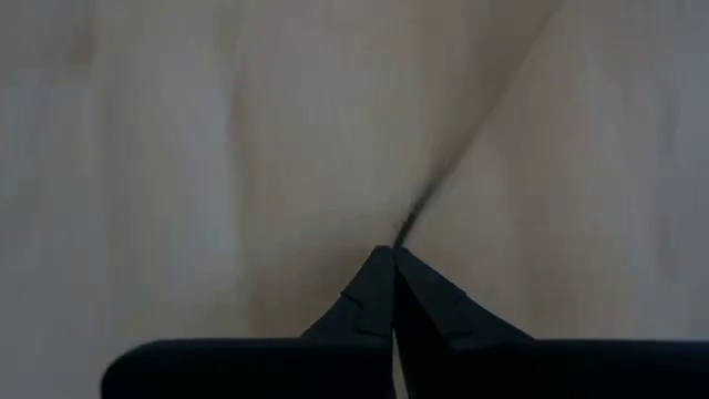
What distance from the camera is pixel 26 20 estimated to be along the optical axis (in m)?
0.13

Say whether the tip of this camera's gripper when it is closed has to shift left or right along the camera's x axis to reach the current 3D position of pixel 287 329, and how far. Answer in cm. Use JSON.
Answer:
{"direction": "left", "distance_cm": 3.2}

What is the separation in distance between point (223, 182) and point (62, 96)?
6.6cm

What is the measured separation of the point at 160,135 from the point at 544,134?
127 millimetres

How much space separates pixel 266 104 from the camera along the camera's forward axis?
0.396ft

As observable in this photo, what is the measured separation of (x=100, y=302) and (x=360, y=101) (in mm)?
105

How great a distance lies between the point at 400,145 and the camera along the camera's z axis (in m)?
0.12

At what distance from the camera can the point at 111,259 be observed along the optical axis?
11.3cm

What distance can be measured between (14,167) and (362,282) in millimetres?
126

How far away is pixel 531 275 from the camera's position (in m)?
0.11

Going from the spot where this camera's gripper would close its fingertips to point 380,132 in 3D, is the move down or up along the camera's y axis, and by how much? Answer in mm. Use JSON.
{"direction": "up", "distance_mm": 41}

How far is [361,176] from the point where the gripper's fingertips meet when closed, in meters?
0.03

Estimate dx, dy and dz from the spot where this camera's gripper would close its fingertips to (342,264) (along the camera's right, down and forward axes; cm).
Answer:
(-1.5, 0.1, 0.3)

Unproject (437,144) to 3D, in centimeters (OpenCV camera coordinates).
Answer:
(2.6, -1.8, 11.7)

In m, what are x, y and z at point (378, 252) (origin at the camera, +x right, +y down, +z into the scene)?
(0.006, 0.015, 0.101)

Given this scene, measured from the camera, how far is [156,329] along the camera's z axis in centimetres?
11.0

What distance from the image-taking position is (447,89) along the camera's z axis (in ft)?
0.40

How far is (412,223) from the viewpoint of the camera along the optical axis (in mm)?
113

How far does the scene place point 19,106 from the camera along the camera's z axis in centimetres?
12.2

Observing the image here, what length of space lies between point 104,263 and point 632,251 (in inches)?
6.53

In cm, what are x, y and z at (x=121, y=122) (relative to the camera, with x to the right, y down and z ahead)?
(-8.0, -2.6, 12.1)

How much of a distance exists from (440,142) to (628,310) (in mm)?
77
